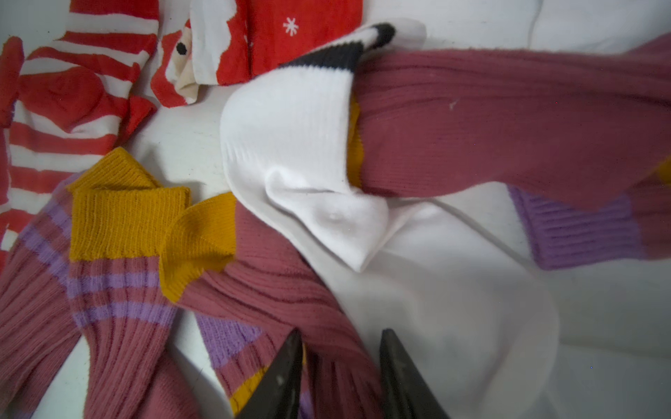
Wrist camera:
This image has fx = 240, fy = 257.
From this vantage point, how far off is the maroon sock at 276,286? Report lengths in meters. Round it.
The range from the camera to the maroon sock at 276,286 is 0.09 meters.
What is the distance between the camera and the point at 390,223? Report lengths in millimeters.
Measured from the camera, the point at 390,223 is 108 millimeters away.
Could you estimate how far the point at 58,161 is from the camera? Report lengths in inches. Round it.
Relative to the camera, the point at 58,161 sits at a depth of 7 inches.
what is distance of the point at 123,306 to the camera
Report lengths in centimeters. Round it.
The camera is separated from the point at 123,306 by 15 centimeters.
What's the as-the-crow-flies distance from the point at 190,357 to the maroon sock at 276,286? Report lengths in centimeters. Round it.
The distance from the point at 190,357 to the maroon sock at 276,286 is 10 centimeters.
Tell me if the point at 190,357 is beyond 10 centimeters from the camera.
Yes
